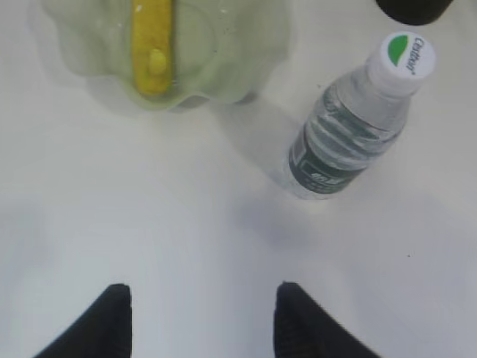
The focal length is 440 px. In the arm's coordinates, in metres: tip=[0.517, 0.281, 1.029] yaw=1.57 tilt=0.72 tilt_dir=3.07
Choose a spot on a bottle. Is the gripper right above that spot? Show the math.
Bottle: at (358, 116)
Spot straight below the gripper: (179, 345)
Gap right in the image ≈ 0.107 m
Gap up in the image ≈ 0.133 m
Image right, in the arm's axes = (cos(yaw), sin(yaw)) = (cos(1.57), sin(1.57)) = (0.001, 1.000)
Image up, in the arm's axes = (-sin(yaw), cos(yaw)) = (-1.000, 0.001)
Move = gap right × image right + gap up × image up = 0.107 × (0.001, 1.000) + 0.133 × (-1.000, 0.001) = (-0.133, 0.107) m
Goal = tip + move = (0.517, 0.281) + (-0.133, 0.107) = (0.384, 0.388) m
Distance to move = √((-0.133)² + 0.107²) = 0.171 m
Lined up (within 0.02 m)? 0.171 ≥ 0.02, so no
